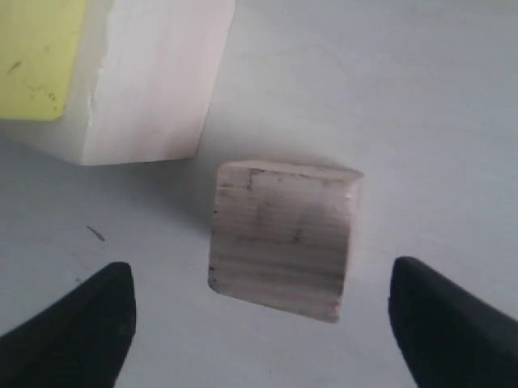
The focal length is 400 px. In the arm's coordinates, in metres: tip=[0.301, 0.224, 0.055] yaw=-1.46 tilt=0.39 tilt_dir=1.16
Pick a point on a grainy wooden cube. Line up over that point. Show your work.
Grainy wooden cube: at (283, 238)
Spot straight below the gripper: (283, 262)
Offset right in the image ≈ -0.001 m
Offset up in the image ≈ 0.009 m
Image right, in the arm's axes = (cos(yaw), sin(yaw)) = (cos(-1.46), sin(-1.46)) = (0.111, -0.994)
Image up, in the arm's axes = (-sin(yaw), cos(yaw)) = (0.994, 0.111)
Move = offset right * image right + offset up * image up = -0.001 * (0.111, -0.994) + 0.009 * (0.994, 0.111) = (0.009, 0.002) m
Target = tip + move = (0.301, 0.224) + (0.009, 0.002) = (0.310, 0.226) m
Length of the move = sqrt(0.009^2 + 0.002^2) = 0.009 m
Already lined up (within 0.02 m)? 0.009 < 0.02, so yes
